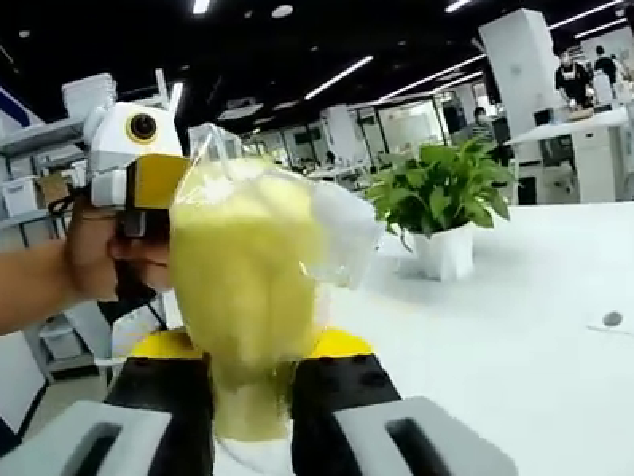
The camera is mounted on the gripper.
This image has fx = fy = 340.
1. Depth to the potted plant seen at [440, 199], please.
[1] 3.71 metres
[2] 1.16 metres
[3] 0.65 metres
[4] 2.08 metres
[3] 0.65 metres
2. depth of the point at [180, 19]
[1] 2.49 metres
[2] 1.20 metres
[1] 2.49 metres
3. Which has the larger depth value, the point at [502, 2] or the point at [13, 239]?
[1] the point at [13, 239]
[2] the point at [502, 2]
[2] the point at [502, 2]
